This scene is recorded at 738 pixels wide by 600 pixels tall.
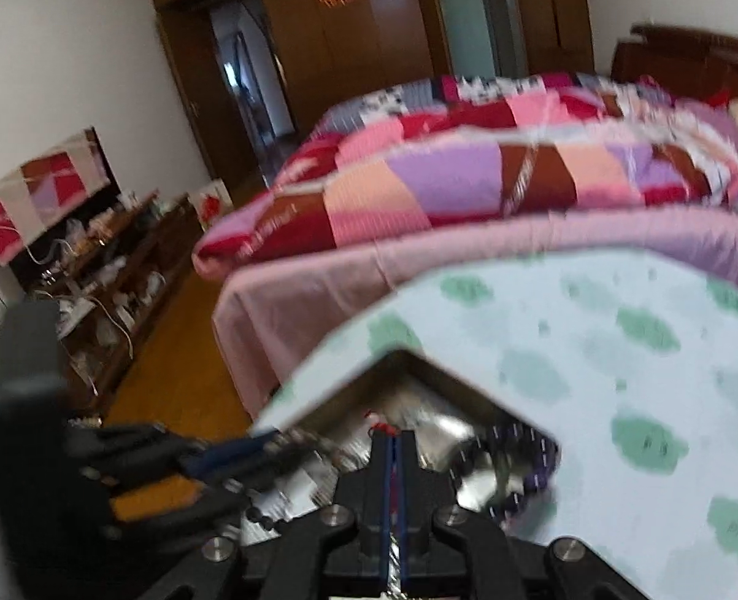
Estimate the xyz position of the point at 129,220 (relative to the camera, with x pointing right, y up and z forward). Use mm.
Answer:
(-1220, 442, 1610)

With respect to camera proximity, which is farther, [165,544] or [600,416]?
[600,416]

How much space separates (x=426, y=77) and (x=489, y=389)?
3.120 metres

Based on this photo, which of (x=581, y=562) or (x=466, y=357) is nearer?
(x=581, y=562)

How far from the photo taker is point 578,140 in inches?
32.41

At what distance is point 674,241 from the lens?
659mm

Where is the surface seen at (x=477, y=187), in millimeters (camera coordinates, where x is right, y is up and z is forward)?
(229, 247, 764)

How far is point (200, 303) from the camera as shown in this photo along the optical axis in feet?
5.766

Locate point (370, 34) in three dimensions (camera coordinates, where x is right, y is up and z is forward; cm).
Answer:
(-1.8, 217.1, 250.3)

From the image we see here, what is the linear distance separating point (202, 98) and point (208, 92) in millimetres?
159

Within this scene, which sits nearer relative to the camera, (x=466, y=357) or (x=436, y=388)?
(x=436, y=388)

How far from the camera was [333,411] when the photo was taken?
26.6cm

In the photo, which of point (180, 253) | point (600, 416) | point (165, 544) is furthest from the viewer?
point (180, 253)

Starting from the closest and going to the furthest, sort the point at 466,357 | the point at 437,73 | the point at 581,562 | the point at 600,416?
the point at 581,562 → the point at 600,416 → the point at 466,357 → the point at 437,73

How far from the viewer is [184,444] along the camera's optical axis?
0.163 meters

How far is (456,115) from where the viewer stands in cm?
97.9

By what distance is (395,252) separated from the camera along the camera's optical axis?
0.781m

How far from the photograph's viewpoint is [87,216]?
61.45 inches

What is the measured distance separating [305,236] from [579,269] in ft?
1.970

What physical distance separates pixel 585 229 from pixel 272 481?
803mm

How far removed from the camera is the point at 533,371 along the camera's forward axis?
0.281 metres

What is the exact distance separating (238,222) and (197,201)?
6.561 ft

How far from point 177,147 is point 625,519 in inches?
132.27
